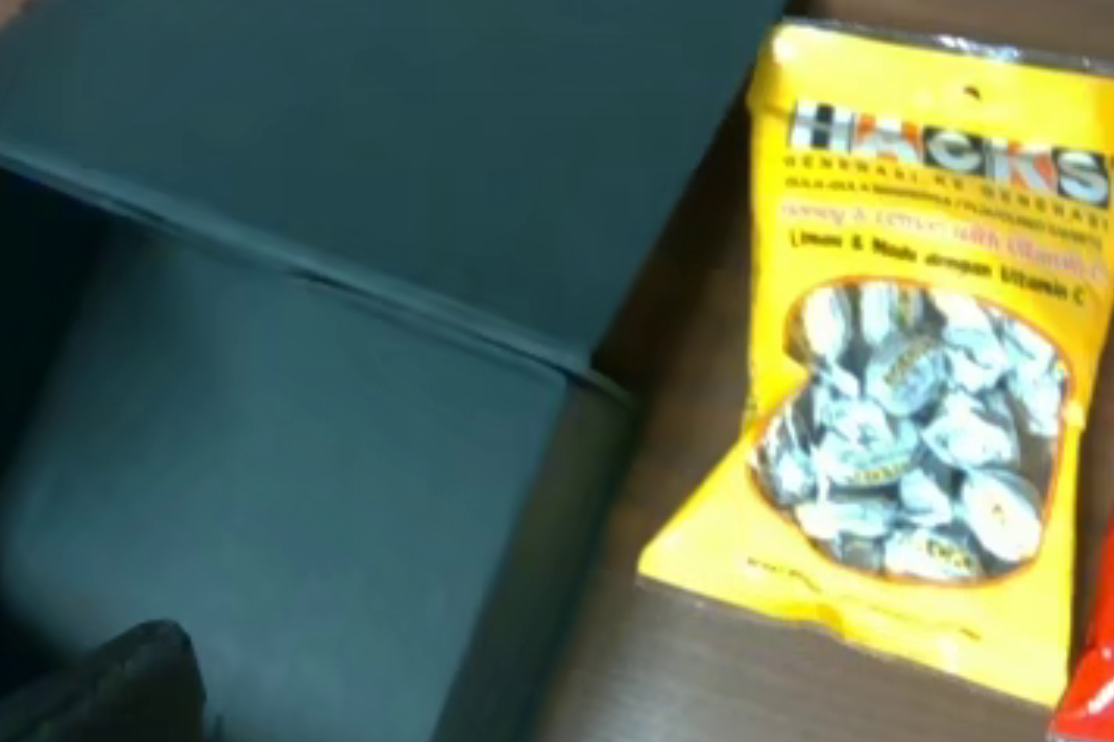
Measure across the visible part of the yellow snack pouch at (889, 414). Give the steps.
Physical size ≈ 16.7 cm
Opposite edges: (850, 641), (954, 39)
Apparent size = sqrt((954 - 850)^2 + (641 - 39)^2) = 611 px
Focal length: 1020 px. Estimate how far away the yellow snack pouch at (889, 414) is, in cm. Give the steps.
Depth = focal length * physical size / apparent size = 1020 * 16.7 / 611 = 27.9 cm
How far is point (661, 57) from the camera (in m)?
0.281
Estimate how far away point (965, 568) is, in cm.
25.7
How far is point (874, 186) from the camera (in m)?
0.272
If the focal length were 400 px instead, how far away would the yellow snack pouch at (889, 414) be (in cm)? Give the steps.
Depth = focal length * physical size / apparent size = 400 * 16.7 / 611 = 10.9 cm
